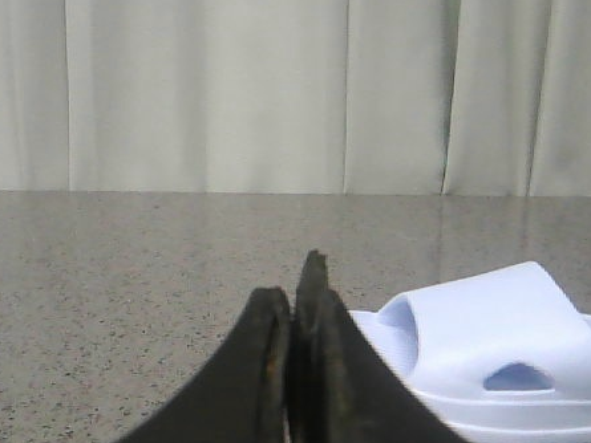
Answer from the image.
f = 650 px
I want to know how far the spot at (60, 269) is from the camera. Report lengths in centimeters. 51.4
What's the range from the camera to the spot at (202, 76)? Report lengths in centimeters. 72.4
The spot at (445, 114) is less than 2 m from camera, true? Yes.
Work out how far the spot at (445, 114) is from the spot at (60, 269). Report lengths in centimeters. 44.9
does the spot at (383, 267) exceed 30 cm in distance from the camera Yes.
